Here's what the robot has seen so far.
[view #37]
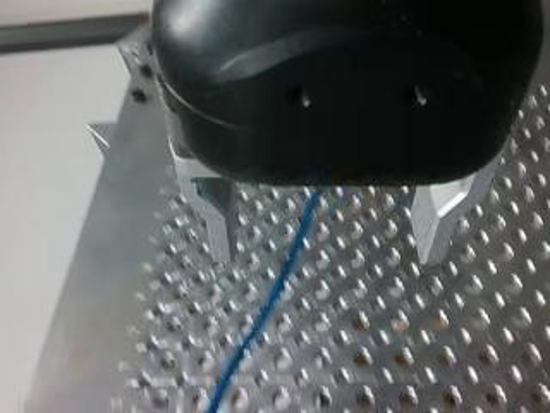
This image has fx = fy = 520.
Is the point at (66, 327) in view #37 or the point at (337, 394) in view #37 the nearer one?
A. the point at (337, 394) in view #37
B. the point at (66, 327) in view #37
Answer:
A
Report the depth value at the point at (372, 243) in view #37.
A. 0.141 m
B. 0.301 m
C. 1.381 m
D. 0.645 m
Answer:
B
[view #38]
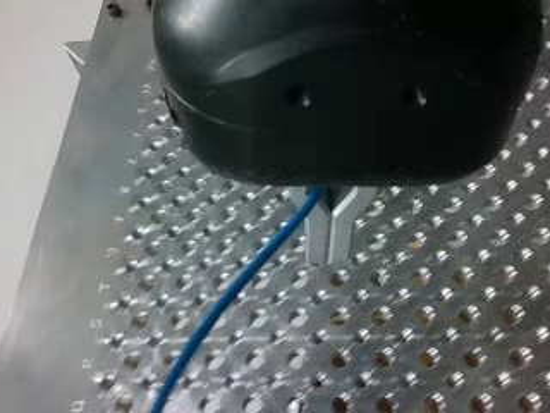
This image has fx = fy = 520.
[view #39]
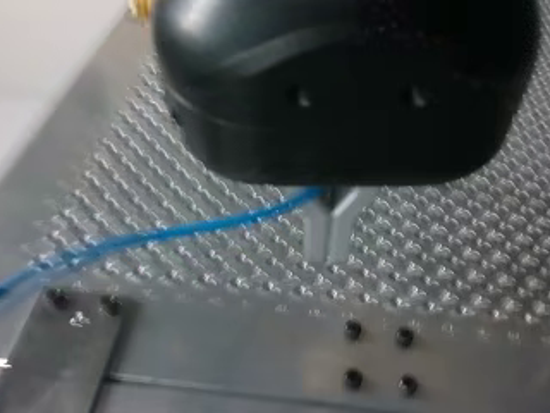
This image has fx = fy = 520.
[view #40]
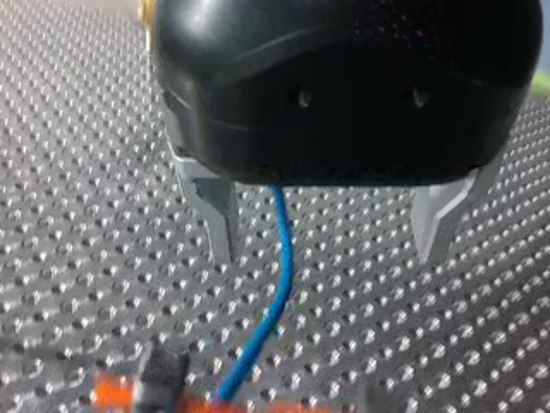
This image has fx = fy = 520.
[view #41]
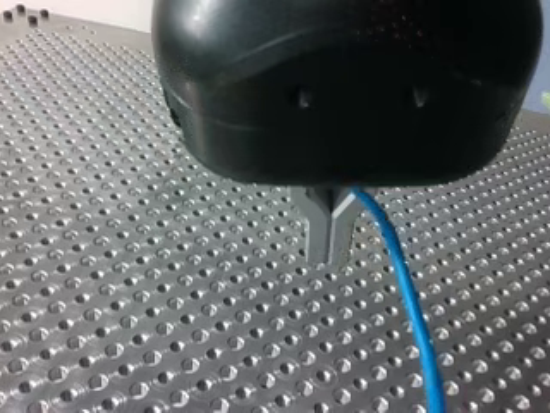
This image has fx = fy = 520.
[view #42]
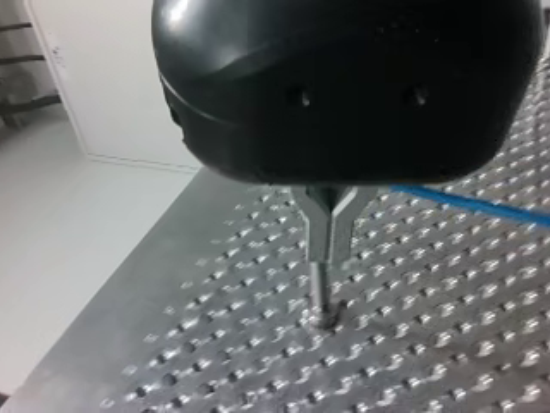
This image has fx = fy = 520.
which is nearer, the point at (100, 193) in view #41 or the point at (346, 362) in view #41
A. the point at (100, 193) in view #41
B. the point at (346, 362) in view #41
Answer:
B
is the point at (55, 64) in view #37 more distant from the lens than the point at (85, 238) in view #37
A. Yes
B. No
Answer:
A
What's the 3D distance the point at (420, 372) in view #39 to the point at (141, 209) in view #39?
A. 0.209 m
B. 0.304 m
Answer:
A
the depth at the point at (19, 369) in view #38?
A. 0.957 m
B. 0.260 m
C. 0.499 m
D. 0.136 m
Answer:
B
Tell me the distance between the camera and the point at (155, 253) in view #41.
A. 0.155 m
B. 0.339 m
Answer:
B
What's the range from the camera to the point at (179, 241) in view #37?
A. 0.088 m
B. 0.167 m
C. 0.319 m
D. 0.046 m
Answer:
C
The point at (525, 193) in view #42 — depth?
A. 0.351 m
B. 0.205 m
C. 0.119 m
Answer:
A
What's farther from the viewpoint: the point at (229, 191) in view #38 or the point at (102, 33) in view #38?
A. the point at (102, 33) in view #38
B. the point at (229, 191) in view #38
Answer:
A
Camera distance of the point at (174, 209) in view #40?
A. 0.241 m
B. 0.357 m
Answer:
B
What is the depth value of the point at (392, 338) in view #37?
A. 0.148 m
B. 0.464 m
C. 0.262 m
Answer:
C
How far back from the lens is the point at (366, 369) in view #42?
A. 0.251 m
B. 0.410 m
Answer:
A
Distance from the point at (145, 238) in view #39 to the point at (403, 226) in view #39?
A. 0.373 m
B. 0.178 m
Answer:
B
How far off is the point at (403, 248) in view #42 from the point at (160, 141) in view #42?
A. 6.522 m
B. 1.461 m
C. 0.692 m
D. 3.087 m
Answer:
B
